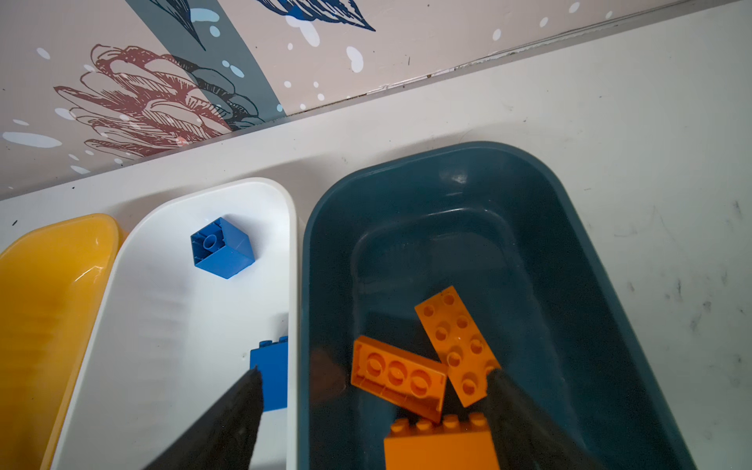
measured fingertip distance to the dark teal tub at (460,216): 6.3 inches
gripper line to the orange brick at (452,446), vertical (wrist cam): Down by 3.0 inches
the orange lego at (403,377) left-right offset from the jaws: Right by 0.8 inches
the blue brick at (270,356) left or right of hand: Left
L/R of the orange brick at (452,446) w.r.t. gripper: Right
the orange brick at (452,446) camera range: 5.7 inches
fingers to the orange lego at (403,377) forward along the gripper's axis: 2.1 inches
